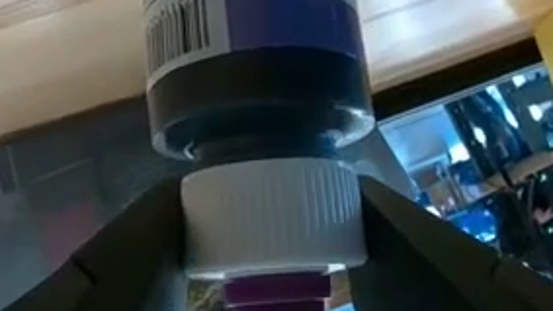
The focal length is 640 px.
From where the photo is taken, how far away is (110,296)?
6.4 centimetres

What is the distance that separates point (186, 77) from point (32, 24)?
112 mm

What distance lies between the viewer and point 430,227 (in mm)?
86

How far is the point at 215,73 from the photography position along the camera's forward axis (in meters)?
0.092

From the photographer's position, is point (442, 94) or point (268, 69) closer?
point (268, 69)

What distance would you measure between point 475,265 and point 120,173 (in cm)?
20.2

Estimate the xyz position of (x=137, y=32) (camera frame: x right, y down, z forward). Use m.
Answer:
(-0.049, -0.043, 0.217)

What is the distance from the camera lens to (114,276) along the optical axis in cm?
6.9

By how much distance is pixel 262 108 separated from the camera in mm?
92

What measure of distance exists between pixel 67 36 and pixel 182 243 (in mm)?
133

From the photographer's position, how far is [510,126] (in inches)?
131.22

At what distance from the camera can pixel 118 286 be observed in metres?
0.066

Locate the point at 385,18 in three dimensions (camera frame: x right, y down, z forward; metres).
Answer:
(0.052, -0.066, 0.304)

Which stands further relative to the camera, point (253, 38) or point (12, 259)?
point (12, 259)

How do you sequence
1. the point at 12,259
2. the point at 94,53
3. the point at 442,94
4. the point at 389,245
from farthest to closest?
1. the point at 442,94
2. the point at 12,259
3. the point at 94,53
4. the point at 389,245

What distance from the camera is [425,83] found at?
1.463ft

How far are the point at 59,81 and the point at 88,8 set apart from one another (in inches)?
1.85

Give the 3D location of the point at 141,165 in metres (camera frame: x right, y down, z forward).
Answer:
(-0.057, 0.004, 0.261)

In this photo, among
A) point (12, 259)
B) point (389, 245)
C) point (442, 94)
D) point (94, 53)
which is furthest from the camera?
point (442, 94)

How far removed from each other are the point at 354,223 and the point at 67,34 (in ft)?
0.458

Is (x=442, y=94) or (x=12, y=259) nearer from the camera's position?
(x=12, y=259)

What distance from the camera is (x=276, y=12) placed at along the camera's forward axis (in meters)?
0.094
